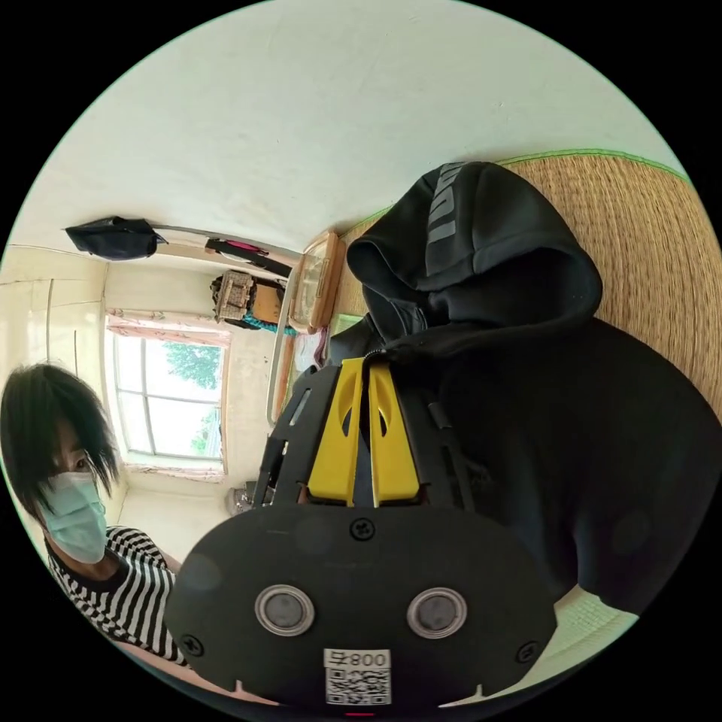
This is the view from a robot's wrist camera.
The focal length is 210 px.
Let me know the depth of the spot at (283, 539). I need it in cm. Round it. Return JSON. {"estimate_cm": 4}
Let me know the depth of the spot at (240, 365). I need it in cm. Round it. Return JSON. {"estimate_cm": 307}
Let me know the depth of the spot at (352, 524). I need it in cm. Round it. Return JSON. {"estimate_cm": 5}
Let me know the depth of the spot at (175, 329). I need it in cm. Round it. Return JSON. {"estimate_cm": 242}
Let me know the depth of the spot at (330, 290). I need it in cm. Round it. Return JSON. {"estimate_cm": 66}
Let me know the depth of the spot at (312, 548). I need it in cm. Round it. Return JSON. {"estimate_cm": 4}
